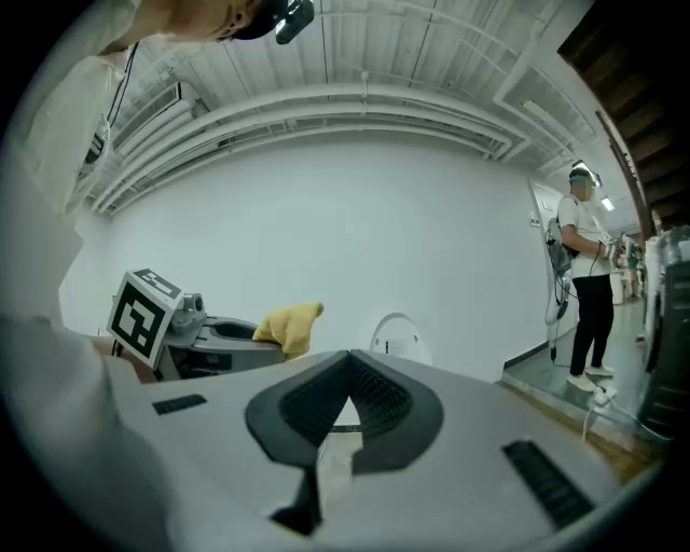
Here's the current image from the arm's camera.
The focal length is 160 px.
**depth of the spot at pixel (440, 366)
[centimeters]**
About 105.0 cm.

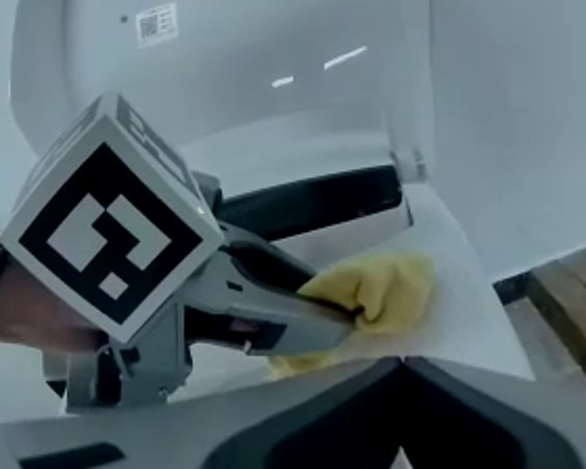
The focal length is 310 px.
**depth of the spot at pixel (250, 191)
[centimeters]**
About 30.0 cm.

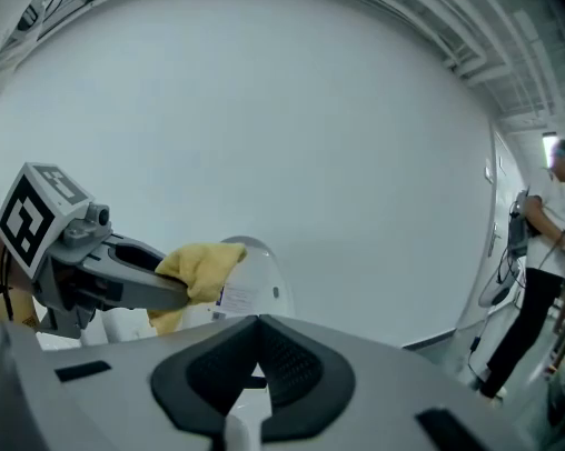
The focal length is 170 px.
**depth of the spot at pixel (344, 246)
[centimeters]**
About 68.6 cm.

